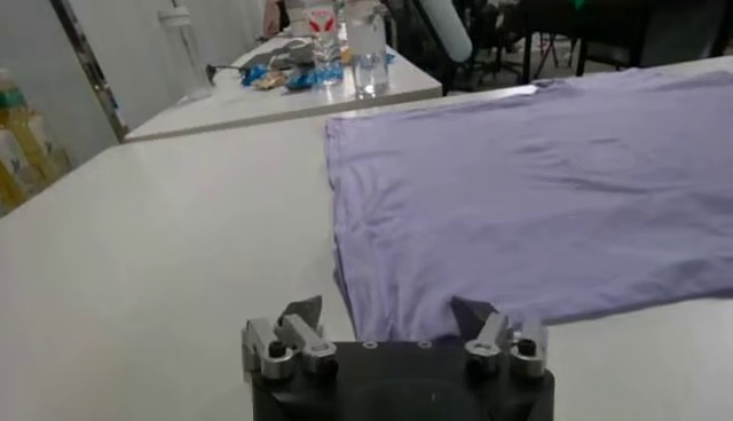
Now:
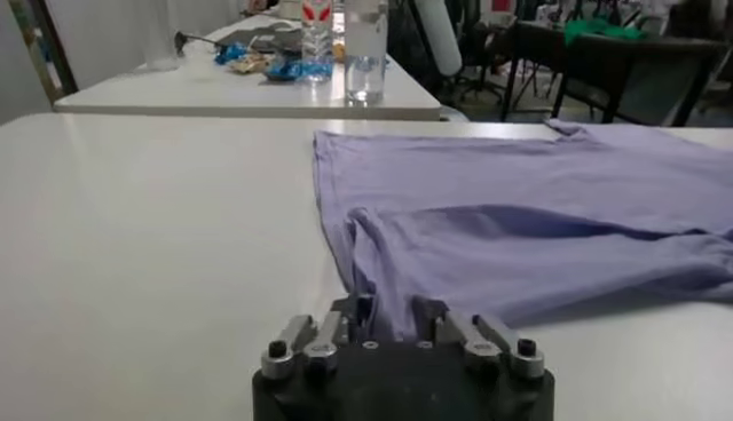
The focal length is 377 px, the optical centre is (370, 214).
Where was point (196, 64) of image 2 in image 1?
[226, 89]
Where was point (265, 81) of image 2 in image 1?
[286, 92]
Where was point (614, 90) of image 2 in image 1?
[633, 45]
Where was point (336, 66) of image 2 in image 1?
[345, 69]
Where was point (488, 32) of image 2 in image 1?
[497, 12]
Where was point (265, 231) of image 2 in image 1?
[298, 197]
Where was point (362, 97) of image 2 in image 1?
[370, 90]
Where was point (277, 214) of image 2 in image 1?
[307, 185]
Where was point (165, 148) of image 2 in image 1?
[214, 154]
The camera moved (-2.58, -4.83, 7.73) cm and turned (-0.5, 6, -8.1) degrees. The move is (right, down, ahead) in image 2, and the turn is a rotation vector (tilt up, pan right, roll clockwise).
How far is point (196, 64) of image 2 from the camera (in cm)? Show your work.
Match in image 1: (226, 89)
Lens distortion: small
Without the rotation = (226, 89) rotated by (0.5, -6, 8.1) degrees = (199, 57)
Parallax in y = 57 - 64 = -7 px, too small to triangulate
Estimated depth ≈ 82.9 cm
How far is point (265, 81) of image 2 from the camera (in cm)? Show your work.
Match in image 1: (286, 92)
Lens distortion: small
Without the rotation = (286, 92) rotated by (0.5, -6, 8.1) degrees = (262, 71)
Parallax in y = 71 - 81 = -10 px
Pixels from centre = 71 - 214 = -143 px
Depth = (focal length · move down - pixels from centre · move ahead) / parallax = (377 · (-4.83) - (-143) · 7.73) / (-10) = (-1820.91 - (-1105.39)) / (-10) = -715.52 / (-10) = 71.6 cm
